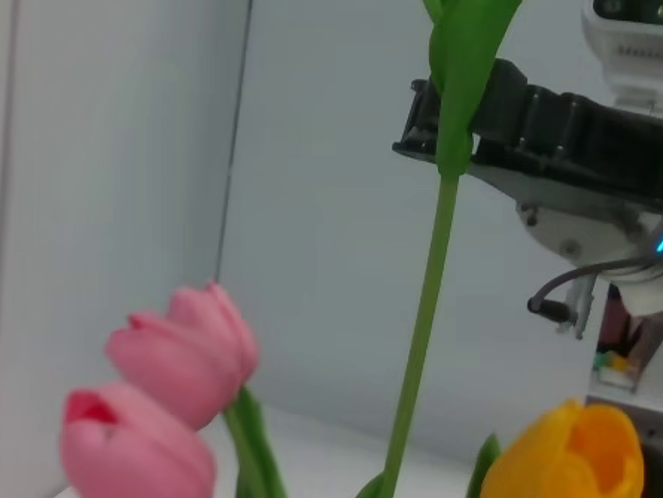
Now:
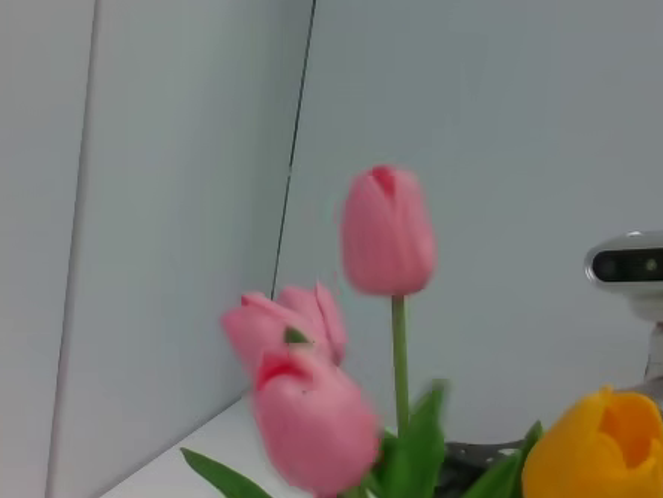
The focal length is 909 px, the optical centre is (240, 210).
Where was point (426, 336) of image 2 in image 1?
[373, 327]
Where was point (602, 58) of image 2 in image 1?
[545, 43]
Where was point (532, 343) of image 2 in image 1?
[479, 333]
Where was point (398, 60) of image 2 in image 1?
[341, 46]
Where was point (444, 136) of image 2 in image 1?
[388, 123]
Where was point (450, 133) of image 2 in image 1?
[394, 120]
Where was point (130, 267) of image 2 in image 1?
[63, 264]
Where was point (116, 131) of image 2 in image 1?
[45, 121]
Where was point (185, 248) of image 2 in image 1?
[123, 242]
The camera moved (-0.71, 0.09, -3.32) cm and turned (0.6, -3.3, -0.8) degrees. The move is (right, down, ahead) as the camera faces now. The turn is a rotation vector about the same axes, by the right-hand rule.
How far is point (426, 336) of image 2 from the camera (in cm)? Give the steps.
Same point in image 1: (373, 327)
Lens distortion: small
Corrected for the turn = (373, 327) rotated by (-0.6, 3.3, 0.8) degrees = (425, 340)
Disparity in y = 340 - 336 = 4 px, too small to triangulate
Estimated depth ~ 108.2 cm
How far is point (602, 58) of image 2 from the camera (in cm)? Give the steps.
Same point in image 1: (545, 43)
Lens distortion: small
Corrected for the turn = (545, 43) rotated by (-0.6, 3.3, 0.8) degrees = (606, 54)
Disparity in x = 606 - 602 = 4 px, too small to triangulate
Estimated depth ~ 97.2 cm
